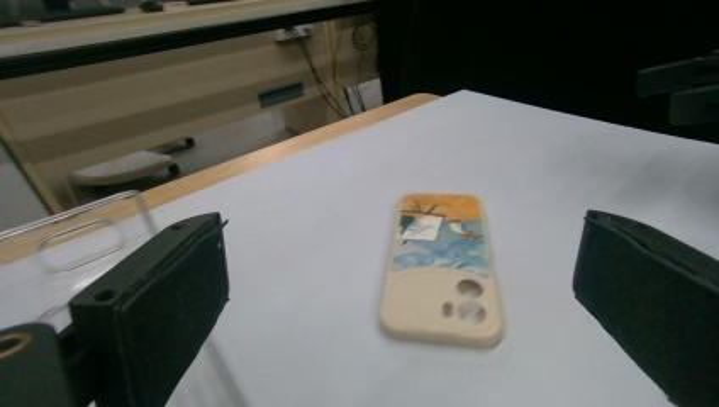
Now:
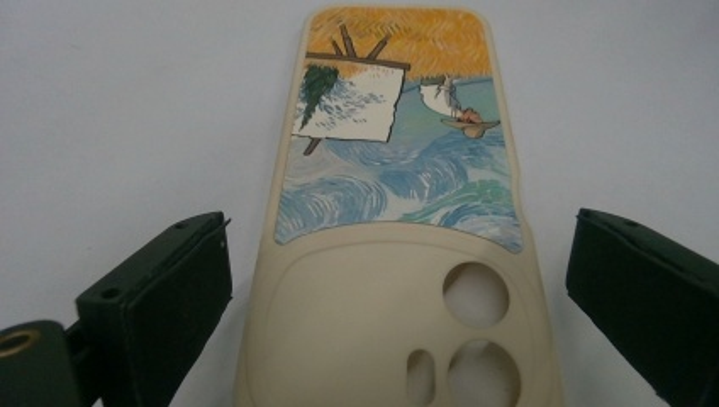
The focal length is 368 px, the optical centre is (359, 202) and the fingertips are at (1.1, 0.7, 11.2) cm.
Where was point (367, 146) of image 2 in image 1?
[427, 242]
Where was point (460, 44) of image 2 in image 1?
[467, 208]
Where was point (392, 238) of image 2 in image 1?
[436, 271]
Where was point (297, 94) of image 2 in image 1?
[398, 224]
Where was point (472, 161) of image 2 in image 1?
[470, 248]
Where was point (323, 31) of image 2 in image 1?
[407, 202]
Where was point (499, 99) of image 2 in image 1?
[483, 228]
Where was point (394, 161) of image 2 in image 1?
[438, 247]
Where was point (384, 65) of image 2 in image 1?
[434, 215]
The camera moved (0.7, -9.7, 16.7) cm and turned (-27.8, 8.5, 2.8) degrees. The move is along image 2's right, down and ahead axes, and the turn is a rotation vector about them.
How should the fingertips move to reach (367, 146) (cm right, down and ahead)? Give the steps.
In image 1: (427, 242)
Lens distortion: small
With the camera's turn undone = (427, 242) rotated by (27.8, -8.5, -2.8) degrees = (371, 55)
Disparity in y = 55 - 146 = -91 px
Pixels from centre = 55 - 202 = -147 px
Depth = (focal length * move down - pixels from centre * move ahead) / disparity = (368 * (-9.7) - (-147) * 16.7) / (-91) = (-3569.6 - (-2454.9)) / (-91) = -1114.7 / (-91) = 12.2 cm
Right of the camera = (x - centre x) * depth / focal length = (367 - 359) * 12.2 / 368 = 0.3 cm
Down from the camera = (y - centre y) * depth / focal length = (146 - 202) * 12.2 / 368 = -1.9 cm
From the fingertips = (right, down, depth) - fingertips = (0.3, -1.9, 12.2) - (1.1, 0.7, 11.2) = (-0.8, -2.6, 1.0) cm
Would closing now pinch that exact spot? no
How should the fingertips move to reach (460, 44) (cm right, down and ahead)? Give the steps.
In image 1: (467, 208)
Lens distortion: small
With the camera's turn undone = (467, 208) rotated by (27.8, -8.5, -2.8) degrees = (414, 14)
Disparity in x = 414 - 460 = -46 px
Pixels from centre = 414 - 359 = 55 px
Depth = (focal length * move right - pixels from centre * move ahead) / disparity = (368 * 0.7 - 55 * 16.7) / (-46) = (257.6 - 918.5) / (-46) = -660.9 / (-46) = 14.4 cm
Right of the camera = (x - centre x) * depth / focal length = (460 - 359) * 14.4 / 368 = 4.0 cm
Down from the camera = (y - centre y) * depth / focal length = (44 - 202) * 14.4 / 368 = -6.2 cm
From the fingertips = (right, down, depth) - fingertips = (4.0, -6.2, 14.4) - (1.1, 0.7, 11.2) = (2.9, -6.9, 3.2) cm
Would closing now pinch that exact spot? no
